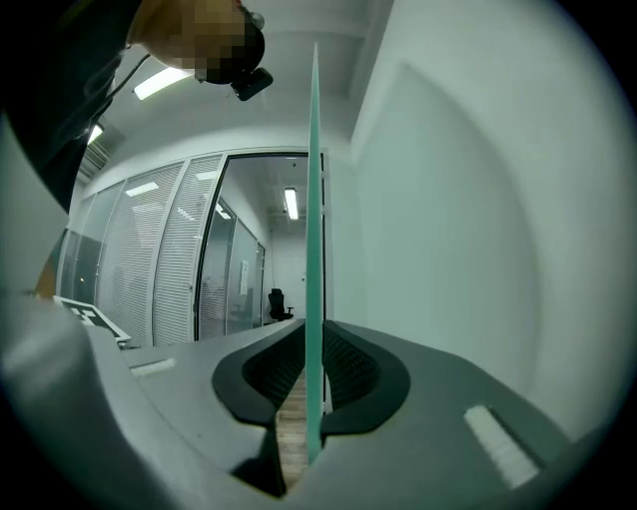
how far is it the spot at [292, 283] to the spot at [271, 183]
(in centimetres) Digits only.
259
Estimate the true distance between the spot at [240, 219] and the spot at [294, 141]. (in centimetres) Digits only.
170
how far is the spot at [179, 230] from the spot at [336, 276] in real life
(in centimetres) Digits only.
116
